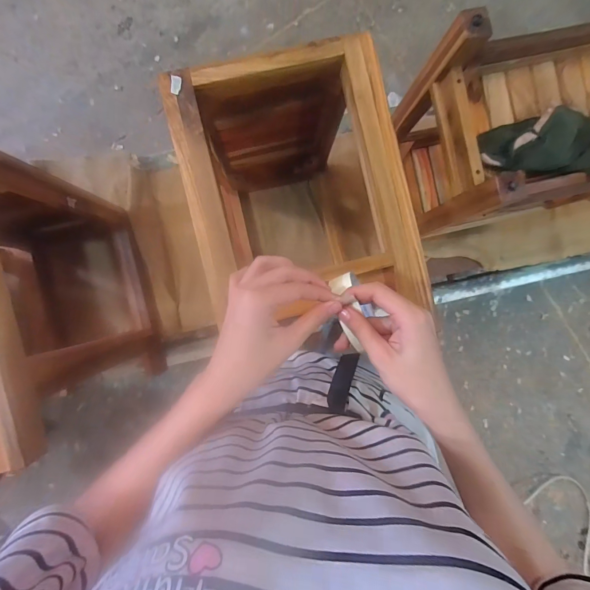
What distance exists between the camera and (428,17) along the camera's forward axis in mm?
1378

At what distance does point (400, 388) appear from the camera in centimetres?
27.9

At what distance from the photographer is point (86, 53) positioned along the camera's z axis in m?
1.35

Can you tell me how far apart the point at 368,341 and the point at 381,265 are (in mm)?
214

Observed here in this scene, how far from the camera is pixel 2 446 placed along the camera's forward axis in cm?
43.2

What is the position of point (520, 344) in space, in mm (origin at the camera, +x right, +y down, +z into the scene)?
(961, 211, 1418)

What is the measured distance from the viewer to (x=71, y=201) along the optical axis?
705 mm

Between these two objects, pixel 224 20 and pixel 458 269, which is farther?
pixel 224 20

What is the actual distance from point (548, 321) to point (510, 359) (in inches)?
8.50

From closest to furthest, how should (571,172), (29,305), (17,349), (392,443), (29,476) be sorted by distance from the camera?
1. (392,443)
2. (17,349)
3. (571,172)
4. (29,305)
5. (29,476)

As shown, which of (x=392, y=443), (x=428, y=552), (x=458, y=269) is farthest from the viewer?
(x=458, y=269)

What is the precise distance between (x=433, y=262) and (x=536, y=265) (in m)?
0.33

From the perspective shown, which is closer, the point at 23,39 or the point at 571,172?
the point at 571,172

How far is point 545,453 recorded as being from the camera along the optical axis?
4.706 ft

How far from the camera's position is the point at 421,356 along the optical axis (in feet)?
0.90

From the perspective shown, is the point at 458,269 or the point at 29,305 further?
the point at 458,269

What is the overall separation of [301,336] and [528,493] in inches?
69.79

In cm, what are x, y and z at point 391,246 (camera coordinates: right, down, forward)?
(13.7, -6.8, 47.2)

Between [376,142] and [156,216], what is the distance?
2.232 feet

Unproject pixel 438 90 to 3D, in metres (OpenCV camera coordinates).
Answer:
(0.270, -0.384, 0.626)

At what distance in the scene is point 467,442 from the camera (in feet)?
0.90

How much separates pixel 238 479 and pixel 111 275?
0.93m

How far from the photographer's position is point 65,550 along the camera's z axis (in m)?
0.23
